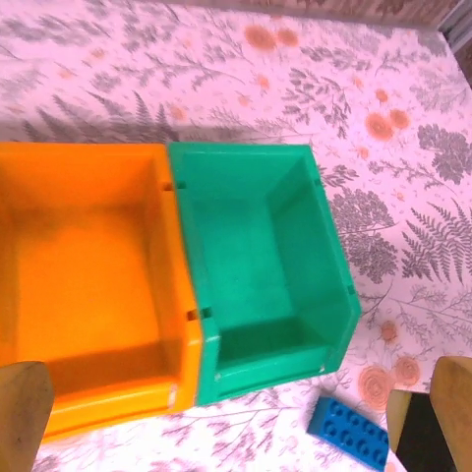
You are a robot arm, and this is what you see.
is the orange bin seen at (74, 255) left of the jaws Yep
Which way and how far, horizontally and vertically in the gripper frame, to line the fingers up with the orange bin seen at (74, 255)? Left 12.6 cm / down 7.1 cm
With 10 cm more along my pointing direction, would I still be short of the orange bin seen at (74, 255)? Yep
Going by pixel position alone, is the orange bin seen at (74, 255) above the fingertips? Yep
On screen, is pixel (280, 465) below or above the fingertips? Below
